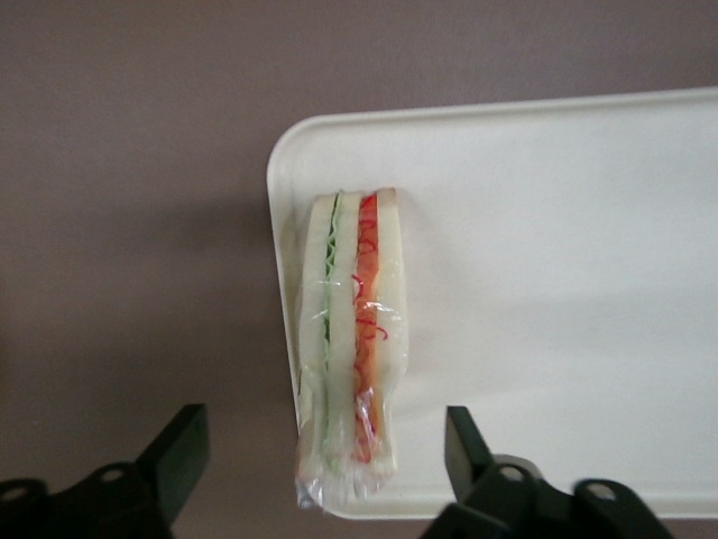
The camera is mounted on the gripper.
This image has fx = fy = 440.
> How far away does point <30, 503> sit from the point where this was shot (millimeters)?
About 96 mm
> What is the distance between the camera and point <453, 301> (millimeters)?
About 267 mm
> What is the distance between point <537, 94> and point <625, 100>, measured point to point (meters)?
About 0.045 m
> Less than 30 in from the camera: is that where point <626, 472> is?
Yes
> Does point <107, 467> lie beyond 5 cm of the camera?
Yes
